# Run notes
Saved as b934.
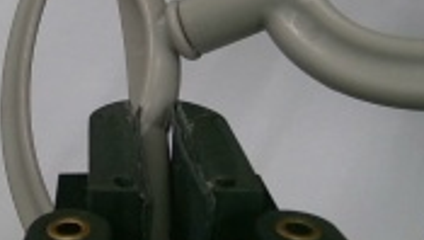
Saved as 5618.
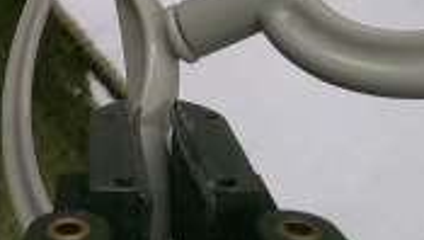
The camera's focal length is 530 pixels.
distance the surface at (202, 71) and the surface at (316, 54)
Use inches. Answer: about 12.1 inches
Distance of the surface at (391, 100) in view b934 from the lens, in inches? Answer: about 3.7 inches
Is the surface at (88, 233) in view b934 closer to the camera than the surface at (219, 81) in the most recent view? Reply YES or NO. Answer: YES
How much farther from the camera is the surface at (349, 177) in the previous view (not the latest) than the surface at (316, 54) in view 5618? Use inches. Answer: 12.2 inches
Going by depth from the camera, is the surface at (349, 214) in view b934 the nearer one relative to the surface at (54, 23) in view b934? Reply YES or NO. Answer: YES
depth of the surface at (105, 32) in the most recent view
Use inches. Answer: about 15.9 inches
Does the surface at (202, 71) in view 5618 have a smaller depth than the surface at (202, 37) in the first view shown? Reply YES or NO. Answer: NO
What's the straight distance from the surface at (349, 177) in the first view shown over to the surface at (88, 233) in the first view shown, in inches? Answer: about 14.3 inches
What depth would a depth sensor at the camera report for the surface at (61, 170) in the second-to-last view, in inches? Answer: about 15.2 inches
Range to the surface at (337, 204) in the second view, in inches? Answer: about 14.8 inches
